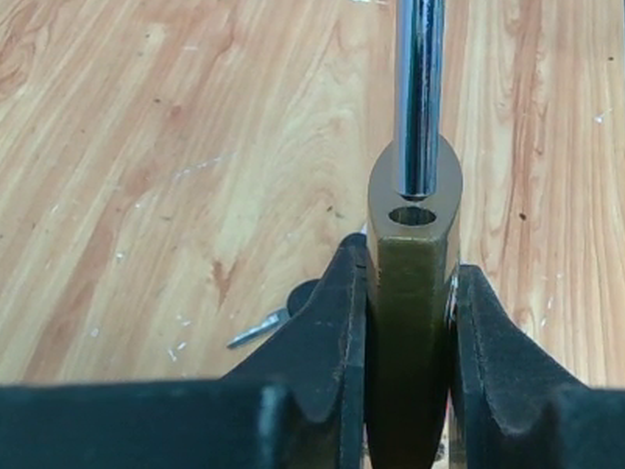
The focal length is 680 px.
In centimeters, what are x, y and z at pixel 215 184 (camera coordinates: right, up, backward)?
(-4.9, 2.7, -36.5)

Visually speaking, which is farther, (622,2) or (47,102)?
(622,2)

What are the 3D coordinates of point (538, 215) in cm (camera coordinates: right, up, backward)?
(12.0, 1.0, -34.5)

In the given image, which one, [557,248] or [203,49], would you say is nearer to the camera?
[557,248]

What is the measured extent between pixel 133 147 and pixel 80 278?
0.079m

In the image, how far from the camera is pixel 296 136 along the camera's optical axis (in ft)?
1.245

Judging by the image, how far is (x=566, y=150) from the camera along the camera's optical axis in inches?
14.39

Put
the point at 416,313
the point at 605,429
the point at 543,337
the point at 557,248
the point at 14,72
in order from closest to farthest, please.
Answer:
the point at 605,429 < the point at 416,313 < the point at 543,337 < the point at 557,248 < the point at 14,72

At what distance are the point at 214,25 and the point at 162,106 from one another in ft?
0.231

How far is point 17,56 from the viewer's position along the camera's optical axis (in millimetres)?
422

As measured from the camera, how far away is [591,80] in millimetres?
391

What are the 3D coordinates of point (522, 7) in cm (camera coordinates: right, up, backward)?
(14.1, 15.3, -42.8)

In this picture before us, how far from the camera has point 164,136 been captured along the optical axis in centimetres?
38.4

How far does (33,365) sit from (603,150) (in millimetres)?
308

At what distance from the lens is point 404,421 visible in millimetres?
107

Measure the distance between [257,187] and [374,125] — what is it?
7.6cm

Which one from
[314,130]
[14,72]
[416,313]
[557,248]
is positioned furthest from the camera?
[14,72]

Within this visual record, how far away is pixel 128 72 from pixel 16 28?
0.081 meters

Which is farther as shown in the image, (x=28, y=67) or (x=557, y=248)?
(x=28, y=67)

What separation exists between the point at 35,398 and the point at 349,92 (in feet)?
1.213

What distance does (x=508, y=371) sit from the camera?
0.083 m

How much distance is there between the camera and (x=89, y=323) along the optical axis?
33.0 cm

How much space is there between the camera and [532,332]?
0.312 m
